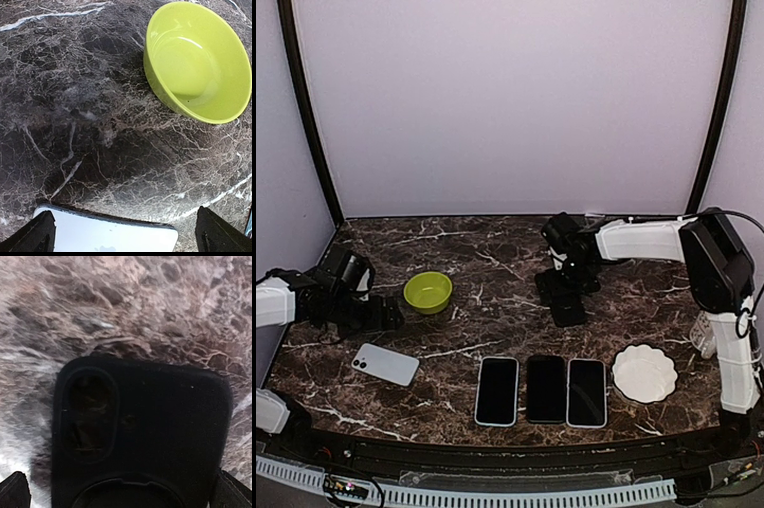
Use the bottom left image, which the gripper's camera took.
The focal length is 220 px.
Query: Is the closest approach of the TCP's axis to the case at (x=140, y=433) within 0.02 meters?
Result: No.
